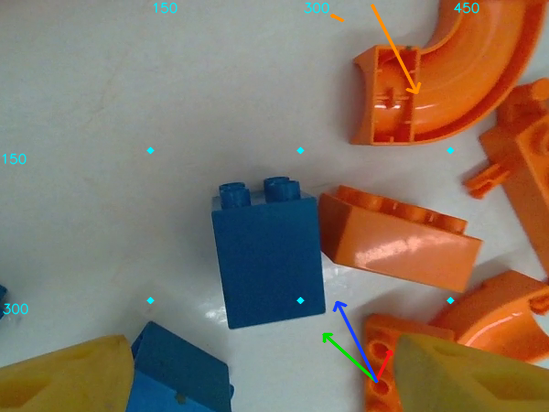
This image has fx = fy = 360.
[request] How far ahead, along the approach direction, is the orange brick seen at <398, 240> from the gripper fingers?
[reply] 31 millimeters
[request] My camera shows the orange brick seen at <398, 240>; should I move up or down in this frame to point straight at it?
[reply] up
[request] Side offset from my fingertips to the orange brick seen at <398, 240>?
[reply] 43 millimeters to the right
